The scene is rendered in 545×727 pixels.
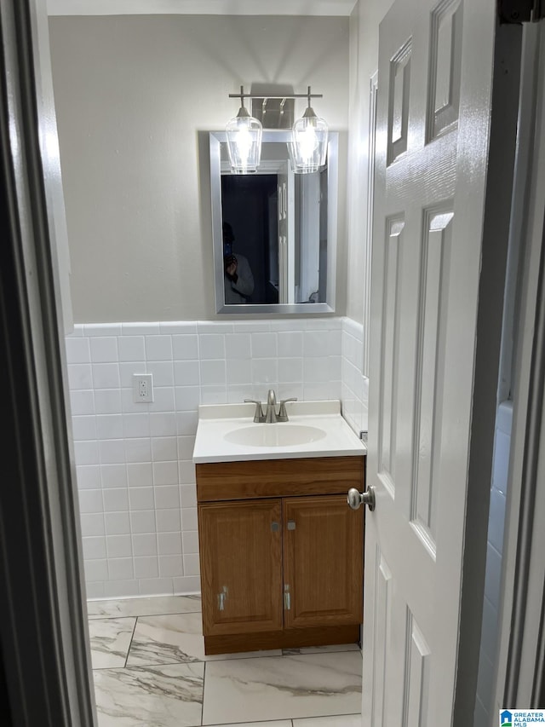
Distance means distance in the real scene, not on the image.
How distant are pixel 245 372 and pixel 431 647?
1.66 meters

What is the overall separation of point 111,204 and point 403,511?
5.99 ft

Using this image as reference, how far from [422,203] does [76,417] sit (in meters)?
1.95

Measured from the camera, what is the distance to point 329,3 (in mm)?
2213

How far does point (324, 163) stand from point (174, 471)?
155 cm

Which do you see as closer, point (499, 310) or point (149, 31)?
point (499, 310)

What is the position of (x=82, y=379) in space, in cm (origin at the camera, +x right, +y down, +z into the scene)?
(-86, 7, 249)

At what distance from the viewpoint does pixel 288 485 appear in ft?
7.13

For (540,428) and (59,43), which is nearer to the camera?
(540,428)

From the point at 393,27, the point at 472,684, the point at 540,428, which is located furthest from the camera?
the point at 393,27

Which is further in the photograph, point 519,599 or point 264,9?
point 264,9

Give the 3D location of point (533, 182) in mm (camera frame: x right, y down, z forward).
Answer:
(350, -242, 743)

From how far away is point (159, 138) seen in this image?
2.35m

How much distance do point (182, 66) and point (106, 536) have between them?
212 centimetres

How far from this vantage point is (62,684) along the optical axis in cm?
63

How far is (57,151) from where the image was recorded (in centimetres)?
68

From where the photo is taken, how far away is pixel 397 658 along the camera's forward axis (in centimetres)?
127

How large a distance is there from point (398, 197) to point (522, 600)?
32.0 inches

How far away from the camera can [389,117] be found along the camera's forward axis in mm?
1248

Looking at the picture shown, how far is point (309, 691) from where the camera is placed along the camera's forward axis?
2119 millimetres

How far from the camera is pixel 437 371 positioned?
1.02 metres

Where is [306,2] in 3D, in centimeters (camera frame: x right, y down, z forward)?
(14, -144, 220)

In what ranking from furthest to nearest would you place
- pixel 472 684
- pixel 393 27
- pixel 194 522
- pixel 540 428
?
1. pixel 194 522
2. pixel 393 27
3. pixel 472 684
4. pixel 540 428
